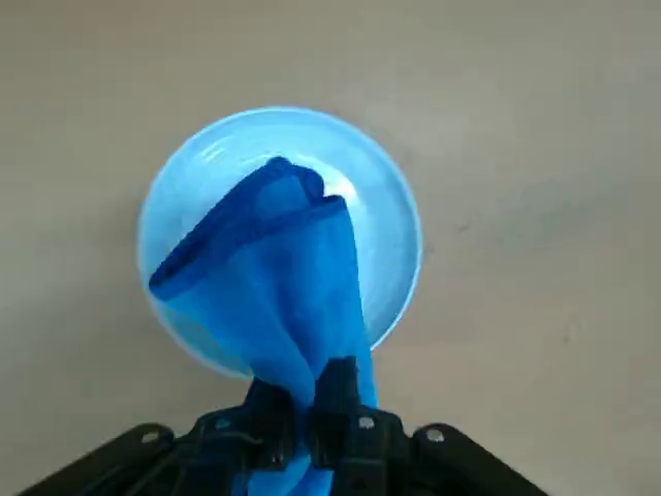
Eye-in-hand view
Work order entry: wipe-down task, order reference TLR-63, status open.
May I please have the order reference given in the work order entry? It is TLR-63.
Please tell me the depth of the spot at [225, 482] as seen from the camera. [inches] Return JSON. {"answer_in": 3.1}
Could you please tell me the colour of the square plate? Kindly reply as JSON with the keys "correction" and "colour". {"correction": "The plate is round, not square.", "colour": "light blue"}
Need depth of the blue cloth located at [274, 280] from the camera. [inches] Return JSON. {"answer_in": 5.1}
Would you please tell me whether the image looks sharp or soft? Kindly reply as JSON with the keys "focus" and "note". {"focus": "soft", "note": "The picture is somewhat blurry, with little fine detail visible."}
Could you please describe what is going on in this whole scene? A black two-jawed gripper at the bottom of the view is holding a bright blue cloth. The cloth hangs over a round, light blue plate that rests on a plain beige surface.
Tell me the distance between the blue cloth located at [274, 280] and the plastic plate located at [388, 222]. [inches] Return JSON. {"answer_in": 7.3}
